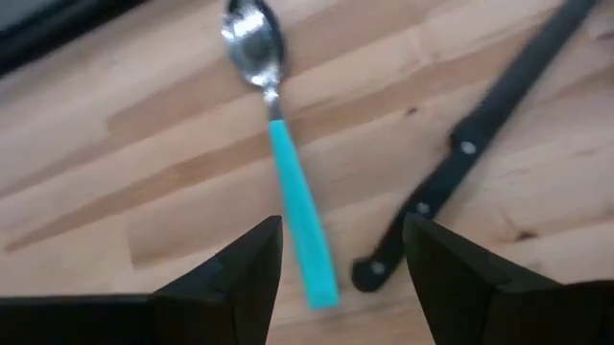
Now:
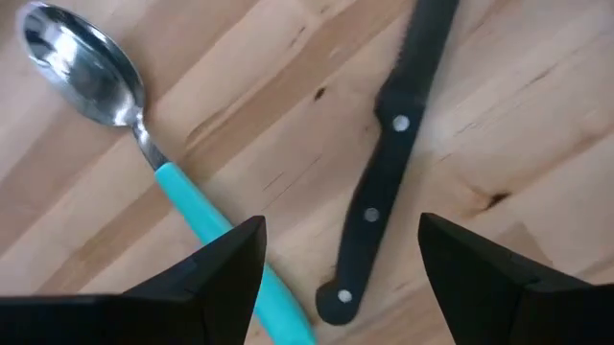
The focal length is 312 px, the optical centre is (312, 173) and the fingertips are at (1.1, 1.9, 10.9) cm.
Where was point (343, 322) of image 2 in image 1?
[368, 290]
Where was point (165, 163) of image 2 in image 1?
[279, 119]
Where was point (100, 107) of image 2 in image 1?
[254, 65]
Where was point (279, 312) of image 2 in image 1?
[318, 263]
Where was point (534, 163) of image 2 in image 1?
[564, 217]
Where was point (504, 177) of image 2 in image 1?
[534, 219]
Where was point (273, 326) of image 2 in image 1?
[310, 272]
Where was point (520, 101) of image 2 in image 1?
[565, 165]
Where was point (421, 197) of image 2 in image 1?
[463, 214]
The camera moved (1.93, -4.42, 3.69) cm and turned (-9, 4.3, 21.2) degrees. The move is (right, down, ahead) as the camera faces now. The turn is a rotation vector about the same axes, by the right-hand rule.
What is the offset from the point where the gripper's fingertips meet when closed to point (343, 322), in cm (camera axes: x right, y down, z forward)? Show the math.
Same point in image 1: (368, 290)
Lens distortion: small
With the camera's turn undone = (368, 290) rotated by (9, -4.3, -21.2) degrees = (371, 215)
Parallax in y = 215 − 322 = -107 px
Pixels from centre = 215 − 173 = 42 px
Depth = (focal length × move down − pixels from centre × move ahead) / parallax = (312 × (-4.42) − 42 × 3.69) / (-107) = (-1379.04 − 154.98) / (-107) = -1534.02 / (-107) = 14.3 cm
Right of the camera = (x − centre x) × depth / focal length = (343 − 312) × 14.3 / 312 = 1.4 cm
Down from the camera = (y − centre y) × depth / focal length = (322 − 173) × 14.3 / 312 = 6.8 cm
From the fingertips = (right, down, depth) − fingertips = (1.4, 6.8, 14.3) − (1.1, 1.9, 10.9) = (0.3, 4.9, 3.4) cm
Between the fingers? no
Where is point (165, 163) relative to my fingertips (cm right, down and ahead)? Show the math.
Same point in image 1: (279, 119)
Lens distortion: small
With the camera's turn undone = (279, 119) rotated by (9, -4.3, -21.2) degrees = (226, 88)
Parallax in y = 88 − 163 = -75 px
Pixels from centre = 88 − 173 = -85 px
Depth = (focal length × move down − pixels from centre × move ahead) / parallax = (312 × (-4.42) − (-85) × 3.69) / (-75) = (-1379.04 − (-313.65)) / (-75) = -1065.39 / (-75) = 14.2 cm
Right of the camera = (x − centre x) × depth / focal length = (165 − 312) × 14.2 / 312 = -6.7 cm
Down from the camera = (y − centre y) × depth / focal length = (163 − 173) × 14.2 / 312 = -0.5 cm
From the fingertips = (right, down, depth) − fingertips = (-6.7, -0.5, 14.2) − (1.1, 1.9, 10.9) = (-7.8, -2.4, 3.3) cm
Between the fingers? no
